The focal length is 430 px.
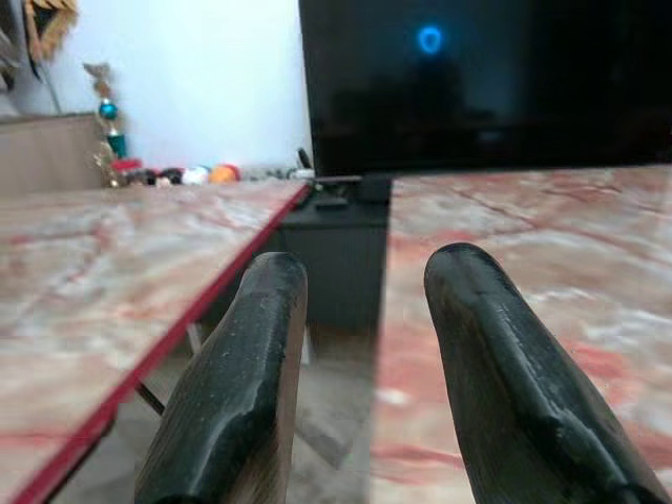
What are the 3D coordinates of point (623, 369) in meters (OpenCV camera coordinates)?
(0.209, 0.088, 0.314)

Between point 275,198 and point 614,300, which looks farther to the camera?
point 275,198

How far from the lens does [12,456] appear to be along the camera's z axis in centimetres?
25.7

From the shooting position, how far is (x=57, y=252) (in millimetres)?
585

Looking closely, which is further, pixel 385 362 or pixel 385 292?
pixel 385 292

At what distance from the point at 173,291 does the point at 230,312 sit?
0.41 metres

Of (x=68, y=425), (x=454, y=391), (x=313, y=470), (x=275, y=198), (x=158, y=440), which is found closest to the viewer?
(x=158, y=440)

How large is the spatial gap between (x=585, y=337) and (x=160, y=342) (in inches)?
14.20

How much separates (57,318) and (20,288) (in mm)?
117

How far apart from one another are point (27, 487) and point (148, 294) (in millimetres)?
230

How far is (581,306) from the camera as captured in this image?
40.1 centimetres

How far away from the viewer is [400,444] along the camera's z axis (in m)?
0.26

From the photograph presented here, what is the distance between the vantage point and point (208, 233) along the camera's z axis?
0.62 meters

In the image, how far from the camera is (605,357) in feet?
1.07

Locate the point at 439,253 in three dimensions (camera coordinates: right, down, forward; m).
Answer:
(0.024, 0.001, 0.106)

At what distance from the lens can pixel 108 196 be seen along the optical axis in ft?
2.94

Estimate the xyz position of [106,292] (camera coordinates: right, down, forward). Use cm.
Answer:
(-25.5, 4.4, 45.8)

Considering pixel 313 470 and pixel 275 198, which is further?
pixel 313 470

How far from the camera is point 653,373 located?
0.31m

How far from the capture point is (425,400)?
0.964ft

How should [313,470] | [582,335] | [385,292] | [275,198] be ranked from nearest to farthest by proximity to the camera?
[582,335] < [385,292] < [275,198] < [313,470]

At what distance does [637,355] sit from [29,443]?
0.43 m

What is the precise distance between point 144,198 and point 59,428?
0.66 m
